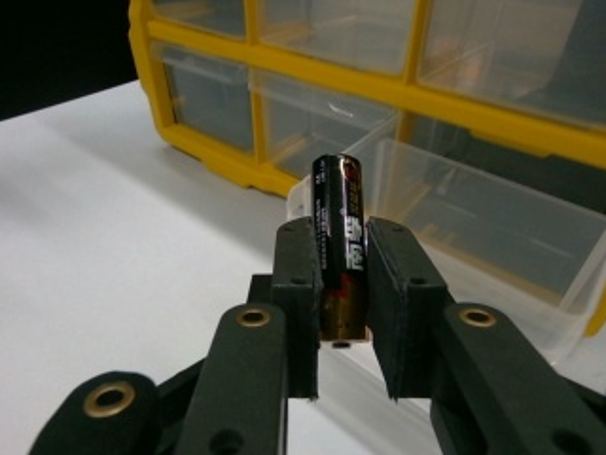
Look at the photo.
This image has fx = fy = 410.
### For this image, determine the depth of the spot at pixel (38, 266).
28.6 cm

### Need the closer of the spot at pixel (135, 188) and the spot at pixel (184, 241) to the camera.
the spot at pixel (184, 241)

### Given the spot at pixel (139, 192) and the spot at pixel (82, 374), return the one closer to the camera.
the spot at pixel (82, 374)

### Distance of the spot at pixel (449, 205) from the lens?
21.3 cm

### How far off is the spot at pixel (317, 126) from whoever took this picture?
29.1 cm

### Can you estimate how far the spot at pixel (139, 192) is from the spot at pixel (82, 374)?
17.6 cm

